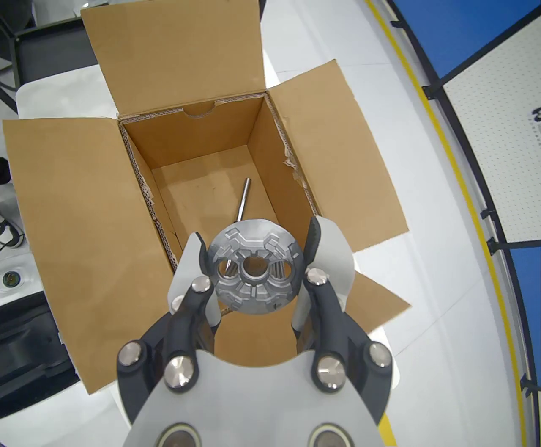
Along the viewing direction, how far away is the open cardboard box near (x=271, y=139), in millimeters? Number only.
371
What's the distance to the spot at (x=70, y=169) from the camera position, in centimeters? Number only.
21.9
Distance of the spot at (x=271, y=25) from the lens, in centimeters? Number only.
130.3
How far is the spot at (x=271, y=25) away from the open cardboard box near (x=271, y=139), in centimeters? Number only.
150.3
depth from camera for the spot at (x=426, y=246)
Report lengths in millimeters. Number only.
1454
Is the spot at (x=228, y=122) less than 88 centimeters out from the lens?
Yes.
